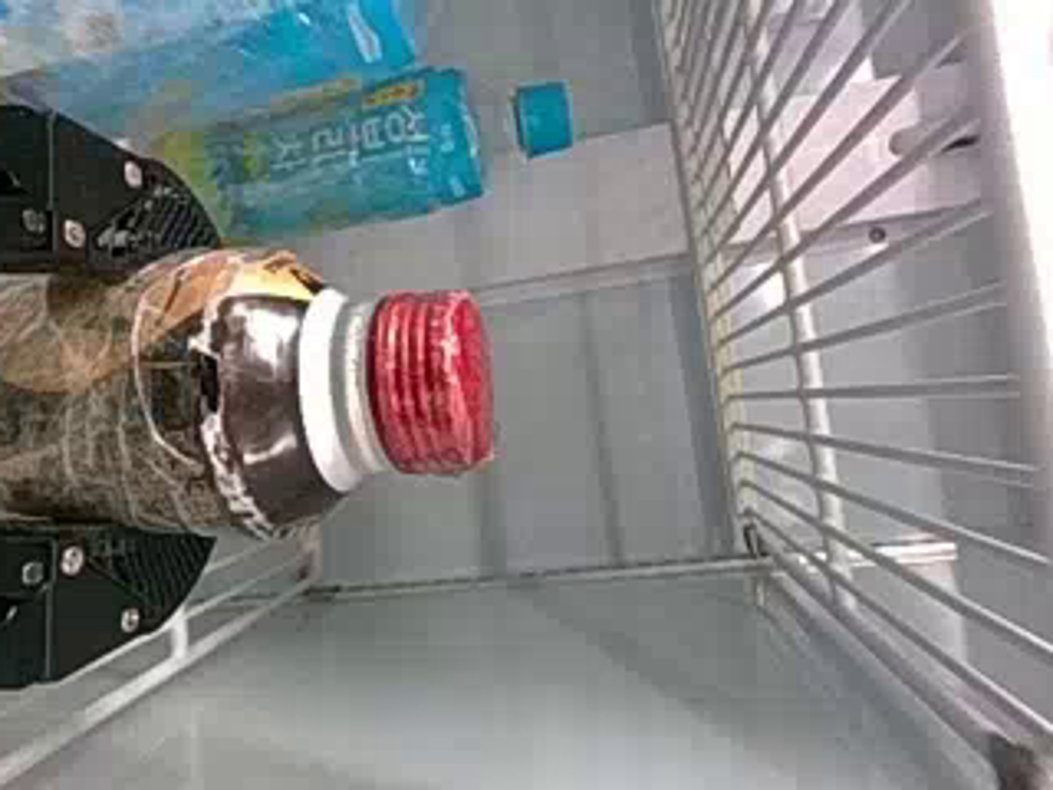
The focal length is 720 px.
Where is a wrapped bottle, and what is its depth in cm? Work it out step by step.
Position in the image: (57, 396)
Edge pixels: (171, 531), (183, 251)
Apparent span = sqrt((183 - 171)**2 + (531 - 251)**2) = 280 px
Real span ~ 5.6 cm
Distance from the camera = focal length * real span / apparent span = 720 * 5.6 / 280 = 14.4 cm
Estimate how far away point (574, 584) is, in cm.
42.1
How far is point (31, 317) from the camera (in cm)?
14.4
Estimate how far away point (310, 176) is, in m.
0.325
